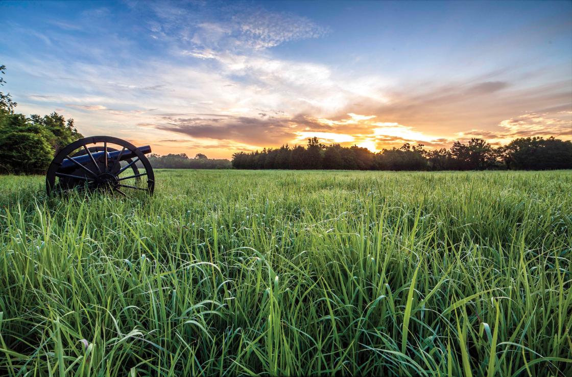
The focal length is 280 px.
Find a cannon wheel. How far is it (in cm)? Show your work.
Position in the image: (100, 168)
Opposite edges: (48, 168), (152, 170)
Size in pixels = √((152 - 48)² + (170 - 168)²) = 104 px
Physical size ≈ 142.3 cm
Distance = focal length × physical size / size in pixels = 280 × 142.3 / 104 = 383.1 cm
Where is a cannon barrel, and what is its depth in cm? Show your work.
Position in the image: (100, 158)
Opposite edges: (60, 166), (150, 148)
Size in pixels = √((150 - 60)² + (166 - 148)²) = 92 px
Physical size ≈ 129.5 cm
Distance = focal length × physical size / size in pixels = 280 × 129.5 / 92 = 394.1 cm
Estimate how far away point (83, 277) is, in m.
1.773
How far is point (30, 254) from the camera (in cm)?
190.2
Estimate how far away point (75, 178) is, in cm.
377.5
